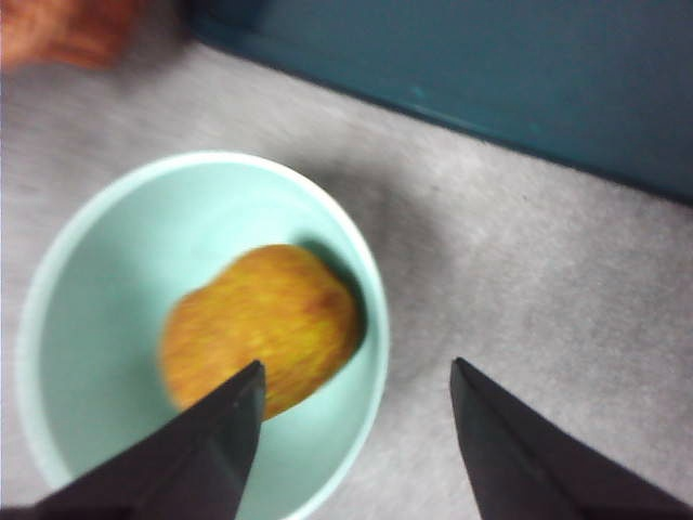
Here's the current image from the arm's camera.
Query: Report the bowl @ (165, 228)'s offset above or below the gripper's aim line in the gripper's own frame.
Result: up: 0.015m
Query: Lining up with the small orange-brown fruit — what's the left/right and up/down move for the gripper?
Result: left: 0.025m, up: 0.001m
Query: How far forward must the end effector still travel before its fingertips draw level with the small orange-brown fruit?
Result: roughly 0.034m
Query: How far should the end effector advance along its axis to be level with the bowl?
Result: roughly 0.076m
Query: Is the bowl sitting left or right of the fingertips?
Result: left
